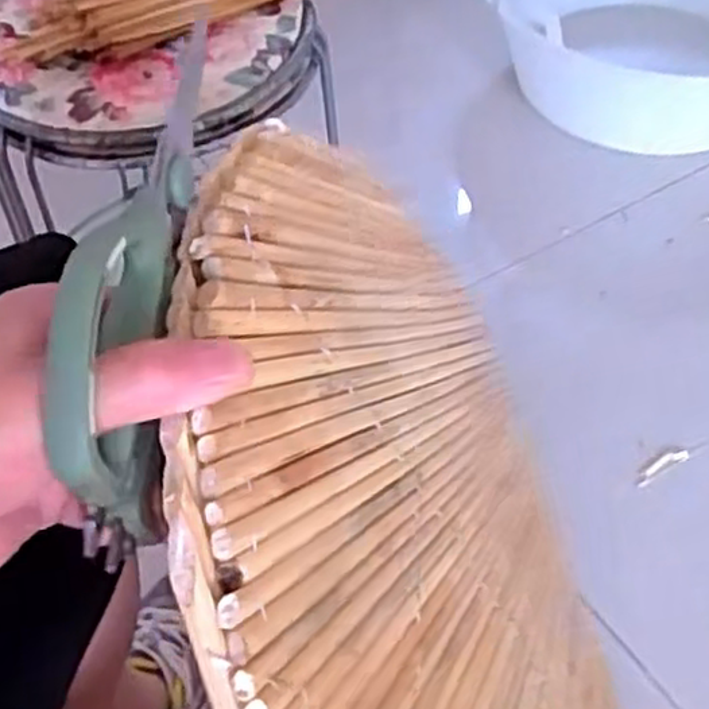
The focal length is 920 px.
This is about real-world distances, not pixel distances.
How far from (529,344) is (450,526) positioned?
55.4cm

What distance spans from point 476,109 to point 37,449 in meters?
1.165

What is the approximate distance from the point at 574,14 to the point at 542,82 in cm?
33.4

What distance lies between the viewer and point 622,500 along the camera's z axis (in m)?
0.850

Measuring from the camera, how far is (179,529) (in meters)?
0.235

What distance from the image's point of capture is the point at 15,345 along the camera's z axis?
248mm

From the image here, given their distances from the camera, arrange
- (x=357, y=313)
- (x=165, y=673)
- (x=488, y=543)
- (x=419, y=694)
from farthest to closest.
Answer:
(x=165, y=673) → (x=488, y=543) → (x=357, y=313) → (x=419, y=694)

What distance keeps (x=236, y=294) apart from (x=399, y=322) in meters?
0.178

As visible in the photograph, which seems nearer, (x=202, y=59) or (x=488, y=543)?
(x=488, y=543)

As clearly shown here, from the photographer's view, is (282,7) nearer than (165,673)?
No

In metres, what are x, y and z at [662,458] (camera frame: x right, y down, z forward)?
(0.290, 0.100, 0.873)

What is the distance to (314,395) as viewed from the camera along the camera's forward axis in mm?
329

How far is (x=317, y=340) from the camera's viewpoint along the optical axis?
34.8 cm

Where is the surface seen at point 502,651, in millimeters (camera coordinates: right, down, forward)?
(69, 139, 423)

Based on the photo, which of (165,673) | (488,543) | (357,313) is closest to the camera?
(357,313)

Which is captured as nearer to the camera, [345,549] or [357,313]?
[345,549]

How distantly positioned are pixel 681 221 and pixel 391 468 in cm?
81.9

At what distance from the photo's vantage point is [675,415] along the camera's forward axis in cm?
90.3

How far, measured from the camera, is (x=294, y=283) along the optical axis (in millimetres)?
351

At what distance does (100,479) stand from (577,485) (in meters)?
0.684

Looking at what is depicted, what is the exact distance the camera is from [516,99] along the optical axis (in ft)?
4.200

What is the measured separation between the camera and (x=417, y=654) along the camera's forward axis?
1.065 ft

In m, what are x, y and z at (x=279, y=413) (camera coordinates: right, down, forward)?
(-0.024, 0.019, 0.297)
